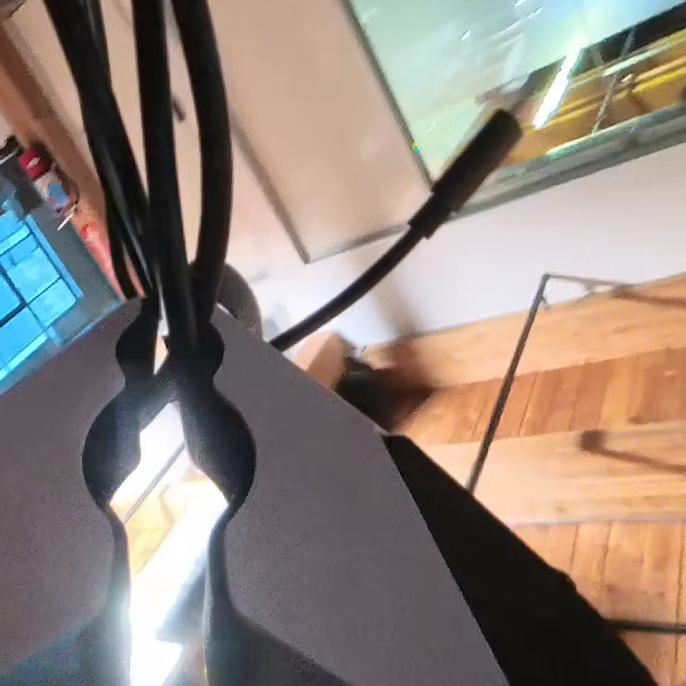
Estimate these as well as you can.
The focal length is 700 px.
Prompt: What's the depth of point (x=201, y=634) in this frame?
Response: 2.6 meters.

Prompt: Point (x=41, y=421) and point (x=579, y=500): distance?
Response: 3.4 meters.

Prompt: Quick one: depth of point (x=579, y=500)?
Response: 3.3 meters.

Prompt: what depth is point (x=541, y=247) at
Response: 4.2 meters.

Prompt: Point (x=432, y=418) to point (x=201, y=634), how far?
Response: 2.3 meters.

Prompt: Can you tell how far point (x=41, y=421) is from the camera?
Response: 0.1 meters.

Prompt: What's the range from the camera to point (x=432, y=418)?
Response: 4.6 meters.

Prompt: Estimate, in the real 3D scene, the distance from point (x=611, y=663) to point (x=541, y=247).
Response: 4.3 meters.

